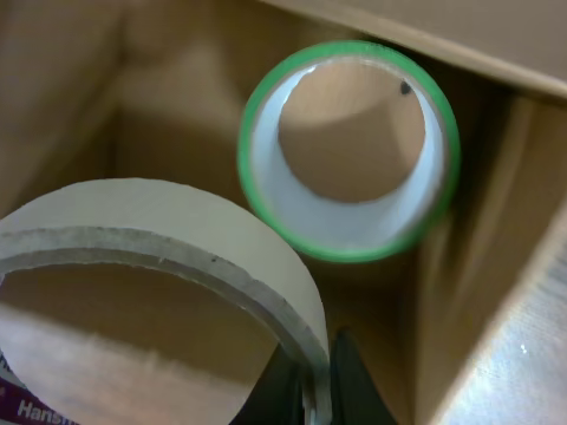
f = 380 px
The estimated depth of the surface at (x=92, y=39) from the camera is 20 cm.
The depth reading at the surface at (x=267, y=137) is 18 cm.
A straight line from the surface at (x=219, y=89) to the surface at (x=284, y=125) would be 4 cm long.
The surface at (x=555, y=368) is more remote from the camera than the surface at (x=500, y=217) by 9 cm.
